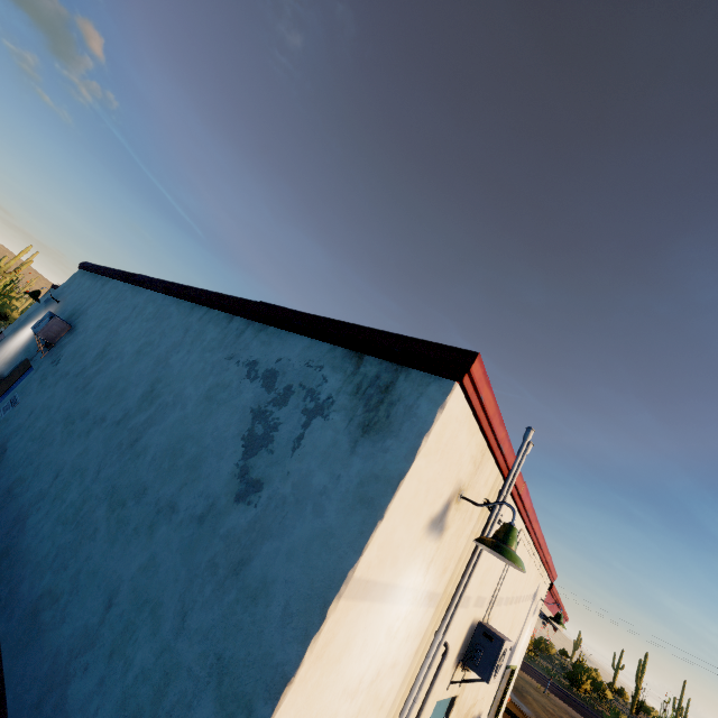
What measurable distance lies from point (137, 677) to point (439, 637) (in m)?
2.66

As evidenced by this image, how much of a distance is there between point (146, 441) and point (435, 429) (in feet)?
11.5

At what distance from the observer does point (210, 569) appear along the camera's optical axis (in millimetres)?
2850

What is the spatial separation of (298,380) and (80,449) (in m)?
3.50

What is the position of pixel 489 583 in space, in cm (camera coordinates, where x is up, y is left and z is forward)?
(-321, -186, 512)

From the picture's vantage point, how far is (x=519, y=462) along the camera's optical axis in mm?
4414

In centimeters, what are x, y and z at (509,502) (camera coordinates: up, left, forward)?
(-195, -206, 489)

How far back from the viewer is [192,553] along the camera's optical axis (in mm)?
3018

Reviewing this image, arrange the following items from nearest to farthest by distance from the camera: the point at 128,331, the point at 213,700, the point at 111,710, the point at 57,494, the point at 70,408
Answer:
1. the point at 213,700
2. the point at 111,710
3. the point at 57,494
4. the point at 70,408
5. the point at 128,331

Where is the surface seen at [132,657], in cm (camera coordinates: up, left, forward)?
(-225, 170, 270)

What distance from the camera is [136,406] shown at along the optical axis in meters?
4.85

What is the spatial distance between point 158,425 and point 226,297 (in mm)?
2058

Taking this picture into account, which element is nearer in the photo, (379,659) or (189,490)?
(379,659)

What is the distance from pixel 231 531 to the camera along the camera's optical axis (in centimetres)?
297

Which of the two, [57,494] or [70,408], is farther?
[70,408]

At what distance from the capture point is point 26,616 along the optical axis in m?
3.45

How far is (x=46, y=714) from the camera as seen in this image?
2746 mm

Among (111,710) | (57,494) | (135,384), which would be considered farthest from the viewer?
(135,384)

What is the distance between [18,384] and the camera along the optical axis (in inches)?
319

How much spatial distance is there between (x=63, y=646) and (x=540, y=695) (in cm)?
2922

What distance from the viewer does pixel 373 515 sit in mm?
2518

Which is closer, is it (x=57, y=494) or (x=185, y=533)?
(x=185, y=533)

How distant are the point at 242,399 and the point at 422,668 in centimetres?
323
